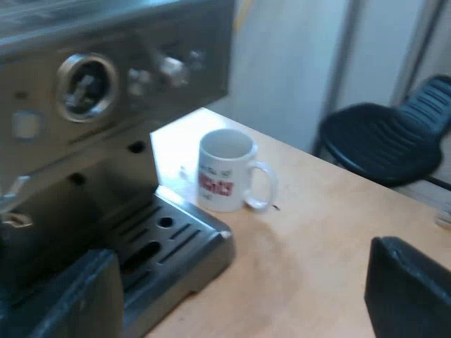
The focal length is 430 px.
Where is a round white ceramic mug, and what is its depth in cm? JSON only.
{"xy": [225, 169], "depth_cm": 55.5}
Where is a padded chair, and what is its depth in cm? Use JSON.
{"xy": [387, 134], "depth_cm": 115.1}
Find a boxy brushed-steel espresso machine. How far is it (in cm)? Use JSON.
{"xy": [106, 77], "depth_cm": 27.9}
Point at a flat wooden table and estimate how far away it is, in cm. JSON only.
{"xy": [317, 232], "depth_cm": 58.8}
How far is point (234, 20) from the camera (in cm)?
35.7
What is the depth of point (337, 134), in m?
1.139
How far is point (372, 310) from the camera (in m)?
0.118
